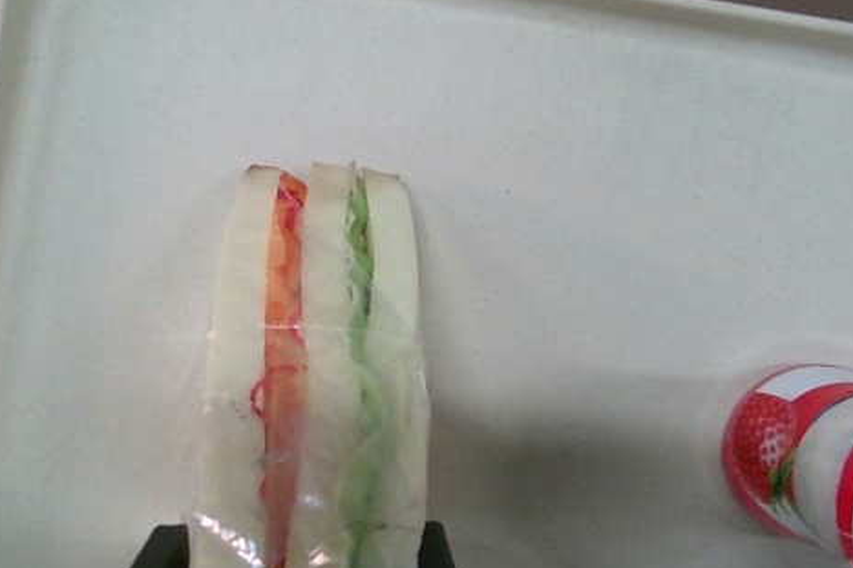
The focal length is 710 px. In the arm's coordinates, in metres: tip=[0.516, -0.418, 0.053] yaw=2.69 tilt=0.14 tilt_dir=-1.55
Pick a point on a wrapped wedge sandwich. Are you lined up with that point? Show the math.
Wrapped wedge sandwich: at (315, 452)
Where the gripper would land: (291, 524)
Error right in the picture ~ 0.009 m
Error up in the picture ~ 0.023 m
Picture right, in the arm's axes = (cos(yaw), sin(yaw)) = (cos(2.69), sin(2.69)) = (-0.900, 0.436)
Picture up, in the arm's axes = (-sin(yaw), cos(yaw)) = (-0.436, -0.900)
Move = error right * picture right + error up * picture up = 0.009 * (-0.900, 0.436) + 0.023 * (-0.436, -0.900) = (-0.018, -0.017) m
New position = tip + move = (0.516, -0.418) + (-0.018, -0.017) = (0.498, -0.435) m
Length of the move = sqrt((-0.018)**2 + (-0.017)**2) = 0.025 m
Lined up (within 0.02 m)? 0.025 >= 0.02, so no
